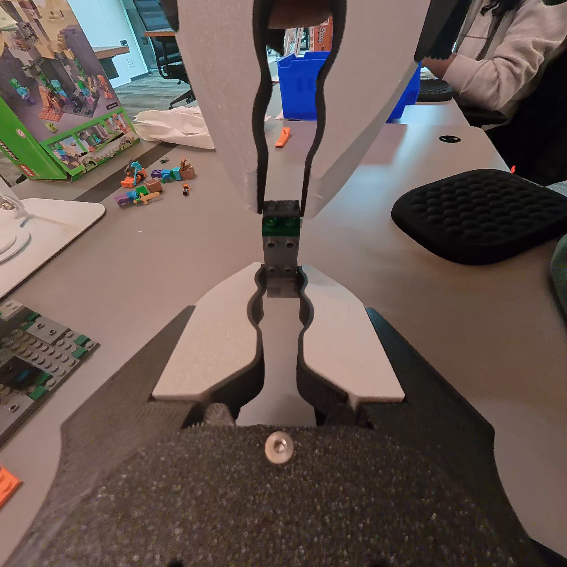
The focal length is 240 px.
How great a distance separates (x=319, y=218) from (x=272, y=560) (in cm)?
29.0

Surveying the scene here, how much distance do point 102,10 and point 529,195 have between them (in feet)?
21.84

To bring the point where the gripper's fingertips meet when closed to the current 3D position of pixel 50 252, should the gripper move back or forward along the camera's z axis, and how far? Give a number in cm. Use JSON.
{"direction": "forward", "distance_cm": 12.9}

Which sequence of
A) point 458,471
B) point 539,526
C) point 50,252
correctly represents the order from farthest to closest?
point 50,252 → point 539,526 → point 458,471

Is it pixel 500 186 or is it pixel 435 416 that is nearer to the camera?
pixel 435 416

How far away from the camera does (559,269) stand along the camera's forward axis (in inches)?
7.64

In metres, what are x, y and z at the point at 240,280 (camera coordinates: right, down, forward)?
(-0.020, -0.002, 0.110)

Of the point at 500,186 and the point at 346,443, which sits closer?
the point at 346,443

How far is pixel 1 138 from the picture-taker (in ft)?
1.17

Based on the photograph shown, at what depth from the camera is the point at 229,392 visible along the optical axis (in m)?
0.07

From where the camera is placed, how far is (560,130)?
68.6 centimetres

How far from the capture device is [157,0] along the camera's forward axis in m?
2.68

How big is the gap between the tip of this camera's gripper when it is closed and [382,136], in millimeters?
451

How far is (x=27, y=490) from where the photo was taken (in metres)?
0.14

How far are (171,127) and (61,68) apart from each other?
164mm

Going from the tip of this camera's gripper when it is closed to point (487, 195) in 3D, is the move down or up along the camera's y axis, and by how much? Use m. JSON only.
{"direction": "up", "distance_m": 0.091}

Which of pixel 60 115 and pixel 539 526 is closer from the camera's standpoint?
pixel 539 526

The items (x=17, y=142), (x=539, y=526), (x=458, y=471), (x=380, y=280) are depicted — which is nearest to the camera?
(x=458, y=471)

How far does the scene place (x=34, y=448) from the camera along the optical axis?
0.15m

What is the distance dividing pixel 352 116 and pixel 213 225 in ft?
0.82

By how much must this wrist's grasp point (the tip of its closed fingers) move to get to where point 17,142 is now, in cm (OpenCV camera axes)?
(-39.7, -20.2, 21.3)

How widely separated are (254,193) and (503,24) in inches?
44.76

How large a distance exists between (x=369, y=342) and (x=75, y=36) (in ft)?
2.06

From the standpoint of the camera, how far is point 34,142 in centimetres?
34.9

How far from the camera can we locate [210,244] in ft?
0.89

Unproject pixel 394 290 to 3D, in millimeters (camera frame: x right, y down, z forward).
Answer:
(101, 6, 217)

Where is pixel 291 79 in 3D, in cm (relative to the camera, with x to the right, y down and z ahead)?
(1.6, -42.6, 49.6)
